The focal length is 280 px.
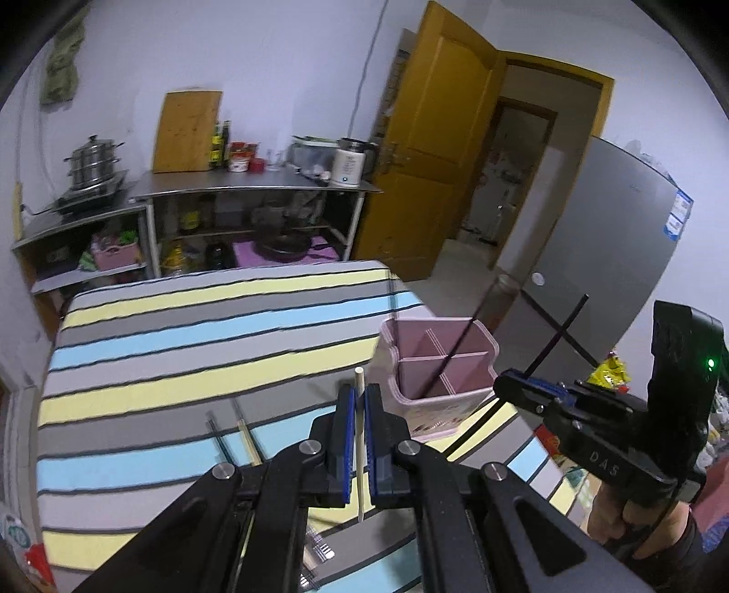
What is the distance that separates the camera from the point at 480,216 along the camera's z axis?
3468 mm

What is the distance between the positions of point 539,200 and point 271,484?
10.252 feet

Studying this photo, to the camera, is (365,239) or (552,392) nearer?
(552,392)

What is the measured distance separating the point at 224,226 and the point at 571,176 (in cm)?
293.3

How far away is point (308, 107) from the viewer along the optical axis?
123.4 cm

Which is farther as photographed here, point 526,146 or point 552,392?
point 526,146

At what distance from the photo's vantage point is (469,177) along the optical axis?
1.748 m

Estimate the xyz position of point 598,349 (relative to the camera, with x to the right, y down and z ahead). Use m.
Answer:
(0.919, 0.120, 0.790)

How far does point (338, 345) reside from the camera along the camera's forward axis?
1.520 feet

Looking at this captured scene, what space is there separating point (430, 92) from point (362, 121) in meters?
0.484

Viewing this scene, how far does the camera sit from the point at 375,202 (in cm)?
149.4

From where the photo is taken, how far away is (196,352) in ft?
1.220

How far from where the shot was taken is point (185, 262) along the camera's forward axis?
1289mm

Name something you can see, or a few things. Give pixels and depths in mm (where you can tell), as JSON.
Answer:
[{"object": "pale wooden chopstick", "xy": [360, 433]}, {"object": "striped tablecloth", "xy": [182, 365], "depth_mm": 346}, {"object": "grey fridge", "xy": [606, 255]}, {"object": "yellow door", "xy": [437, 149], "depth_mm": 1445}]

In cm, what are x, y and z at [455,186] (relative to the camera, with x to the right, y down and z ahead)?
(67.2, -93.5, 174.8)

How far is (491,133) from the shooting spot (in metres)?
2.525

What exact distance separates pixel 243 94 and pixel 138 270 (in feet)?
3.344

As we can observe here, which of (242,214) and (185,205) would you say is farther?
(242,214)
